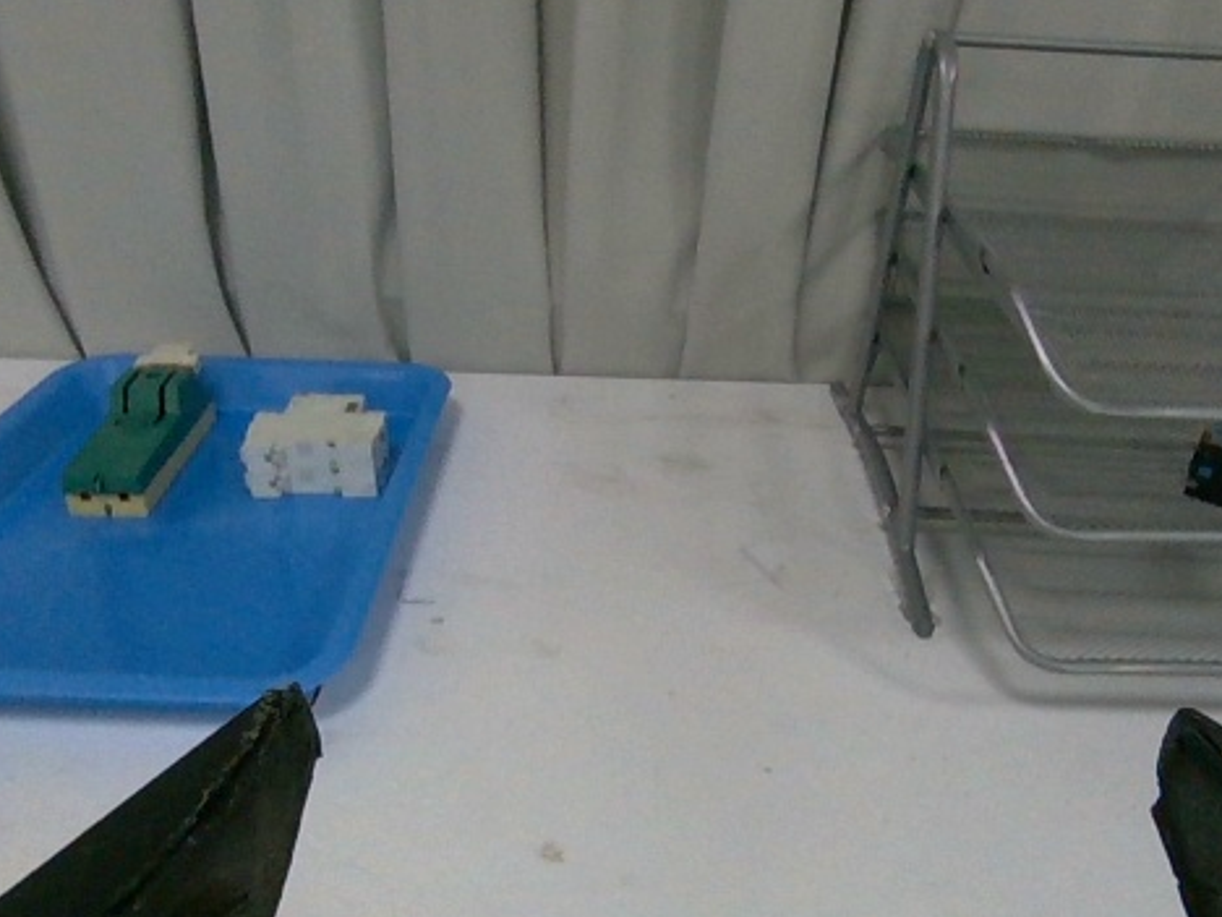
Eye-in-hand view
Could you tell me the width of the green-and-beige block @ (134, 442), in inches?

Approx. 2.2 in

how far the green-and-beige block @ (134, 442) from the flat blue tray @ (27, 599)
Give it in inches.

Approx. 4.6 in

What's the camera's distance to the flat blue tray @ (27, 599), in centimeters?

Approx. 53.1 cm

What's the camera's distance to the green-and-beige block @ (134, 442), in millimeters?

Approx. 609 mm

